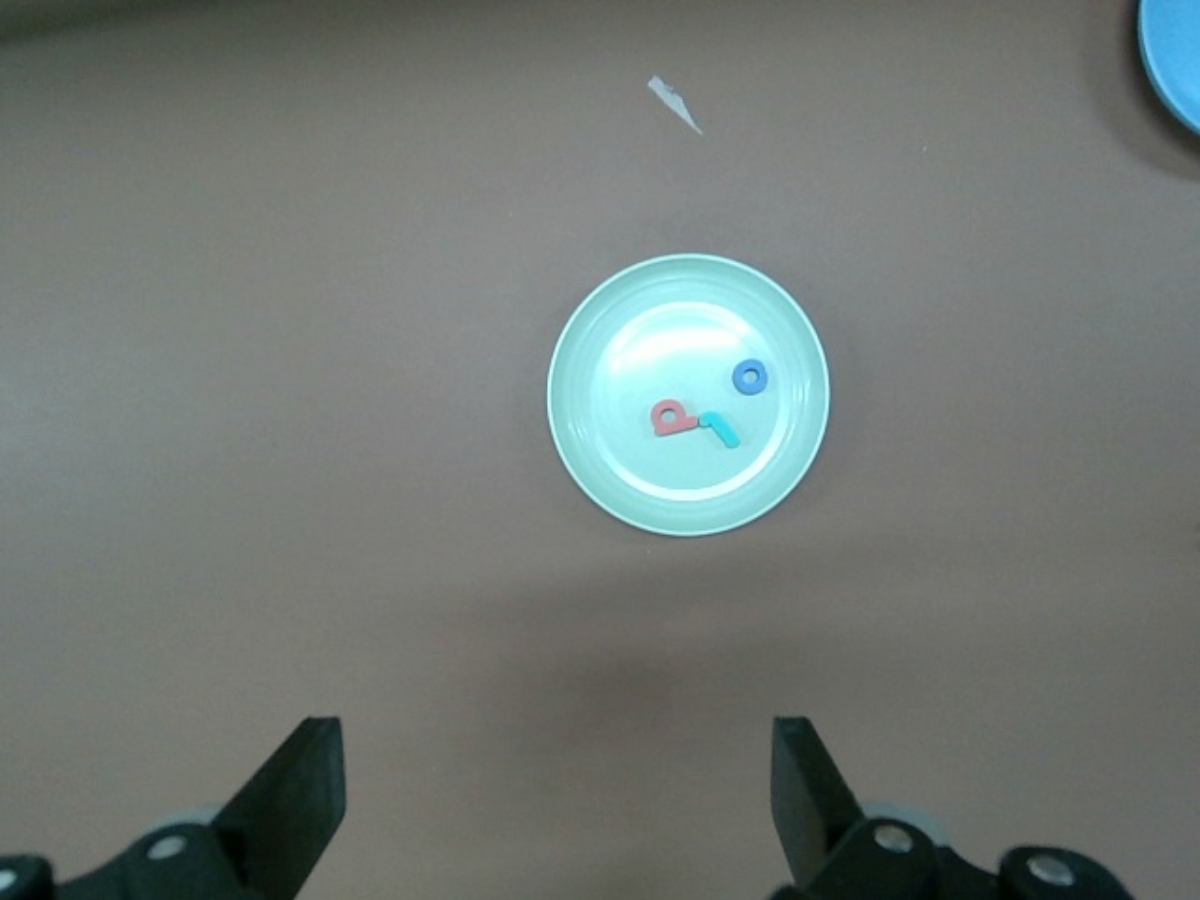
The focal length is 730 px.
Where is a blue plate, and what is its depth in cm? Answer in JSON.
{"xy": [689, 374], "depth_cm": 53.0}
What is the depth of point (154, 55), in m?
0.549
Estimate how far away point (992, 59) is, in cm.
51.1
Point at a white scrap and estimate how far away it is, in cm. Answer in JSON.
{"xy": [664, 92], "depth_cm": 52.7}
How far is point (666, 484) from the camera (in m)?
0.533
